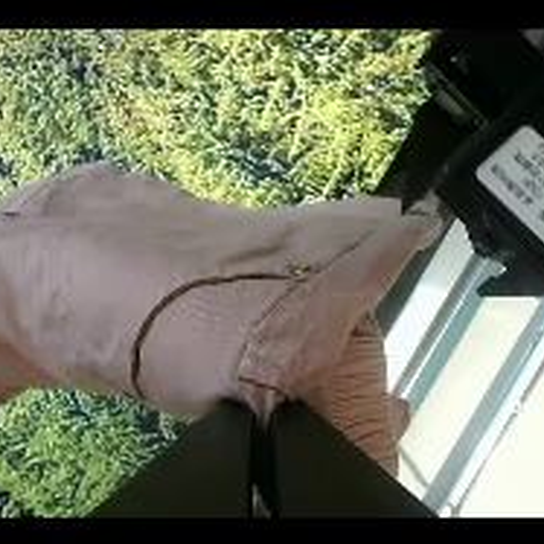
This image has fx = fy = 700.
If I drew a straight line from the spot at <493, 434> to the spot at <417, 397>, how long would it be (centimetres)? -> about 6.3 centimeters
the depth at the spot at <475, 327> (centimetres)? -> about 54.8 centimeters
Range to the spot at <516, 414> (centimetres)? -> about 54.1 centimeters
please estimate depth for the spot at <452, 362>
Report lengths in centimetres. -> about 54.5 centimeters
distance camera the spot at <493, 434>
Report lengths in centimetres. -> about 53.9 centimeters
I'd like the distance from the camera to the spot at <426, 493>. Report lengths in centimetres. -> about 54.0 centimeters
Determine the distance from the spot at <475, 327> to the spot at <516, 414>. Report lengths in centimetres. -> about 7.3 centimeters
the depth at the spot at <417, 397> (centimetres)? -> about 54.1 centimeters
